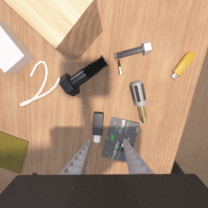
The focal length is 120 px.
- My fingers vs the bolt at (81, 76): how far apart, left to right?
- 3.7 centimetres left
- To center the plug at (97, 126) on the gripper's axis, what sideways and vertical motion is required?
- 1.6 centimetres left / 1.1 centimetres up
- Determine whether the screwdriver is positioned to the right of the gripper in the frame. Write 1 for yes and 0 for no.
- 1
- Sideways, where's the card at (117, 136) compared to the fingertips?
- 1.9 centimetres right
